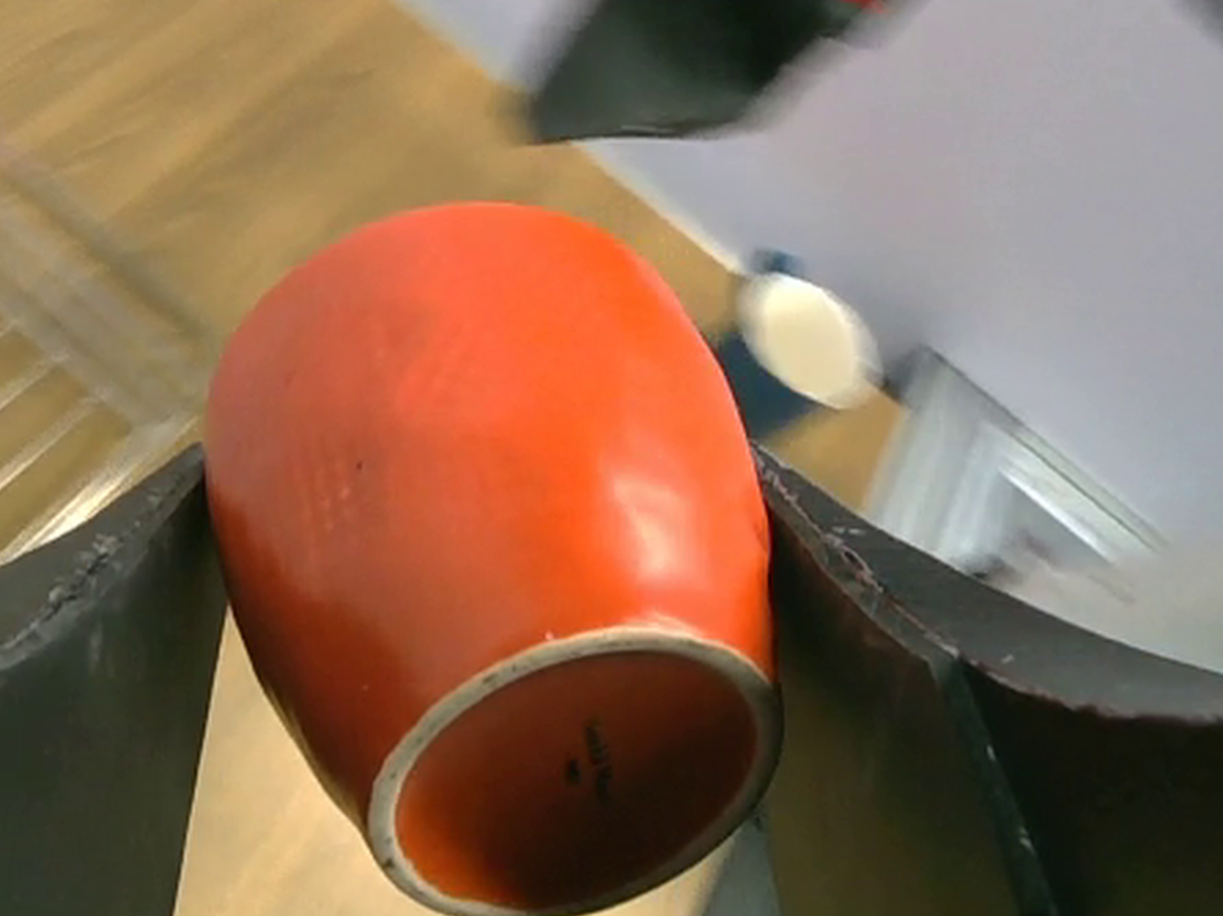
Q1. I'd like the real length of the orange cup located at (492, 522), please. Measure in inches.
A1. 3.3 in

Q2. Estimate the true distance between the dish rack located at (53, 360) and the orange cup located at (492, 522). Measure in inches.
A2. 20.8 in

Q3. I'd like the distance from the camera to the orange cup located at (492, 522). Measure in inches.
A3. 4.0 in

Q4. Tell me how wide the orange cup located at (492, 522) is. Measure in inches.
A4. 2.3 in

